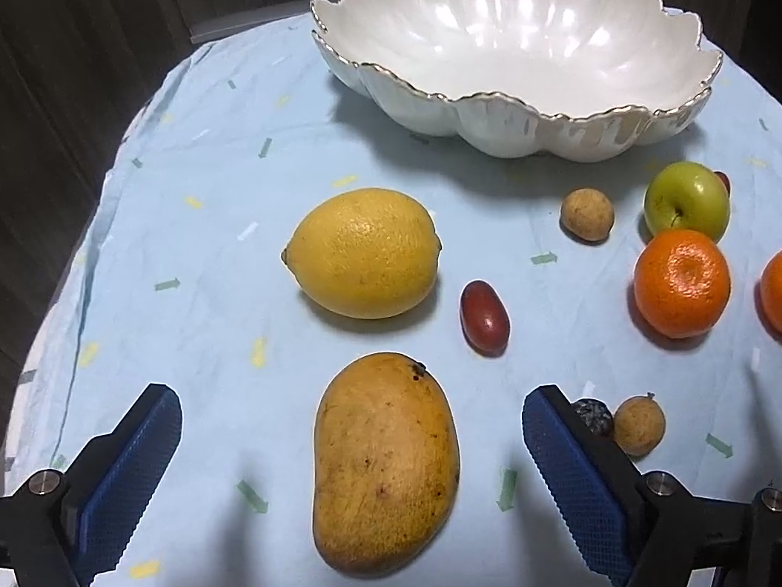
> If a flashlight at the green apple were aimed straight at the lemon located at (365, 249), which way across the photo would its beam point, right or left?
left
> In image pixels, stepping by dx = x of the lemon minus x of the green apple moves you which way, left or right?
left
